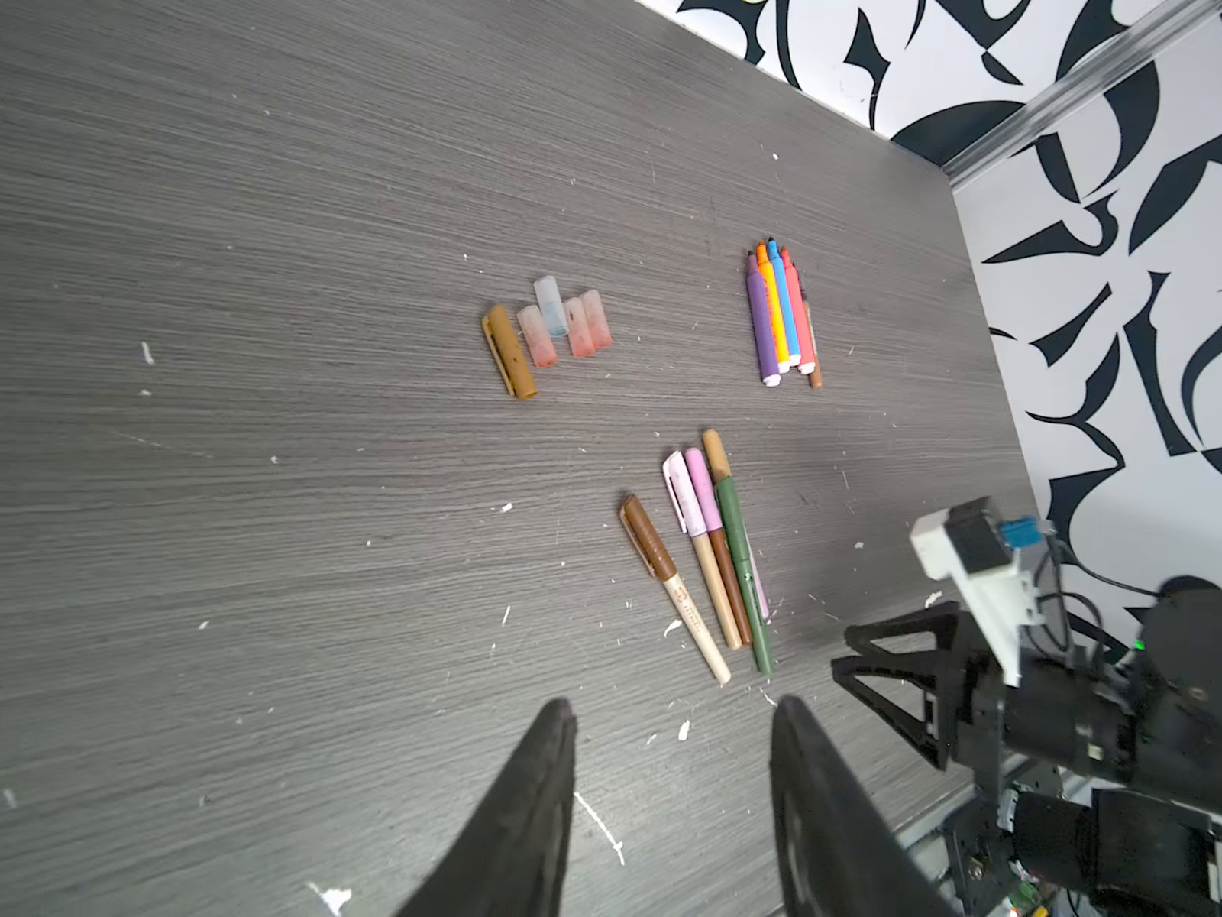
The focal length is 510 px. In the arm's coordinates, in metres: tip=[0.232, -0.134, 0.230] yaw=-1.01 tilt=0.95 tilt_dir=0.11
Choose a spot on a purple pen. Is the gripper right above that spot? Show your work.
Purple pen: pixel (755, 278)
Spot straight below the gripper: (446, 674)
Error right in the image ≈ 0.219 m
Error up in the image ≈ 0.305 m
Image right, in the arm's axes = (cos(yaw), sin(yaw)) = (cos(-1.01), sin(-1.01)) = (0.532, -0.847)
Image up, in the arm's axes = (-sin(yaw), cos(yaw)) = (0.847, 0.532)
Move = error right × image right + error up × image up = 0.219 × (0.532, -0.847) + 0.305 × (0.847, 0.532) = (0.375, -0.023) m
Goal = tip + move = (0.232, -0.134) + (0.375, -0.023) = (0.607, -0.157) m
Distance to move = √(0.375² + (-0.023)²) = 0.376 m
Lined up (within 0.02 m)? 0.376 ≥ 0.02, so no
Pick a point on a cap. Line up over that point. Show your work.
Cap: pixel (674, 469)
Spot straight below the gripper: (446, 674)
Error right in the image ≈ 0.134 m
Error up in the image ≈ 0.124 m
Image right, in the arm's axes = (cos(yaw), sin(yaw)) = (cos(-1.01), sin(-1.01)) = (0.532, -0.847)
Image up, in the arm's axes = (-sin(yaw), cos(yaw)) = (0.847, 0.532)
Move = error right × image right + error up × image up = 0.134 × (0.532, -0.847) + 0.124 × (0.847, 0.532) = (0.176, -0.048) m
Goal = tip + move = (0.232, -0.134) + (0.176, -0.048) = (0.408, -0.182) m
Distance to move = √(0.176² + (-0.048)²) = 0.182 m
Lined up before moving (within 0.02 m)? 0.182 ≥ 0.02, so no
